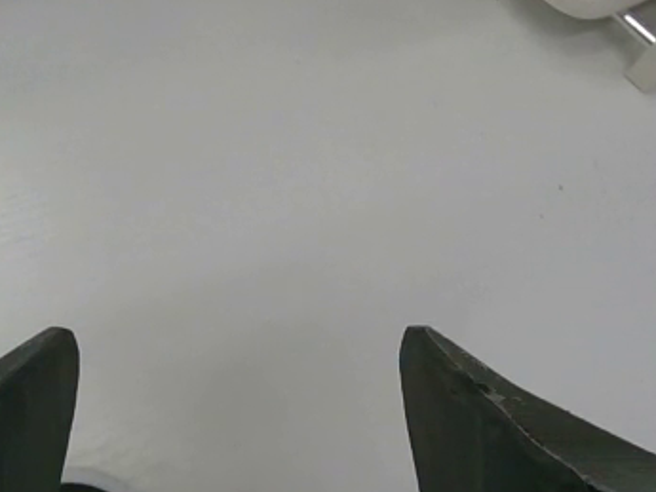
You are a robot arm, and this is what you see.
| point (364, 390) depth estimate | 354 mm |
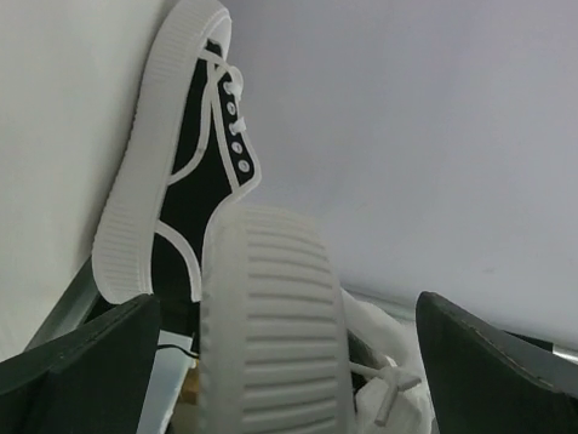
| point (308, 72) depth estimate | 608 mm |
